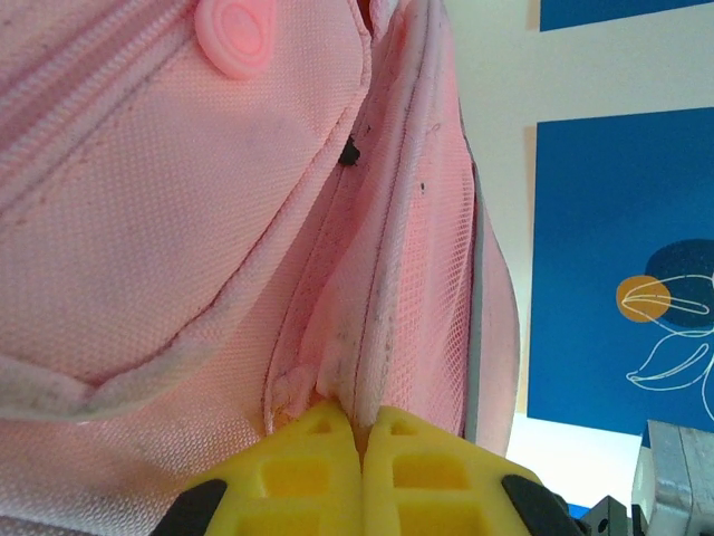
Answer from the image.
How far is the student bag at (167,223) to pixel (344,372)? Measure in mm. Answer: Roughly 44 millimetres
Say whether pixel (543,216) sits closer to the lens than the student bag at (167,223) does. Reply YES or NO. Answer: NO
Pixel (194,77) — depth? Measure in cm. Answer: Roughly 8.0 centimetres
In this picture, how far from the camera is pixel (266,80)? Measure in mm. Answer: Roughly 93 millimetres
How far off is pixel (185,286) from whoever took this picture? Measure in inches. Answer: Roughly 3.1 inches
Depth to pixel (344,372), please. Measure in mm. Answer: Roughly 89 millimetres
